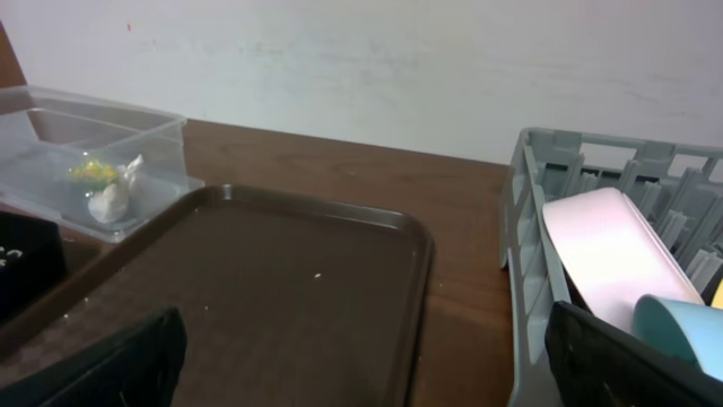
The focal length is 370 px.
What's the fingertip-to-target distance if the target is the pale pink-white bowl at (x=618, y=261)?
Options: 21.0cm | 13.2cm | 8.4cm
21.0cm
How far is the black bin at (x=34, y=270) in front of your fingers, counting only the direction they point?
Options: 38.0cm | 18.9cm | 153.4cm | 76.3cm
18.9cm
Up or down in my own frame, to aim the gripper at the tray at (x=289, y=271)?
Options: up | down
down
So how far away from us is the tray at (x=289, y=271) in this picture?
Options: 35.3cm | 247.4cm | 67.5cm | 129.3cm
35.3cm
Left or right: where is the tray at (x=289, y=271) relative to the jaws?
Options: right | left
left
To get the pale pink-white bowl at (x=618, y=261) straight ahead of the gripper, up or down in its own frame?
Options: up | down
down
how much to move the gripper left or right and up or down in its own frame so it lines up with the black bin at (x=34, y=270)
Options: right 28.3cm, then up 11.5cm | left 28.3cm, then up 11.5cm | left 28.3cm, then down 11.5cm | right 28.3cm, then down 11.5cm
left 28.3cm, then down 11.5cm
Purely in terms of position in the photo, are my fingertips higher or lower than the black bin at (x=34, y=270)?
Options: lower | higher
lower
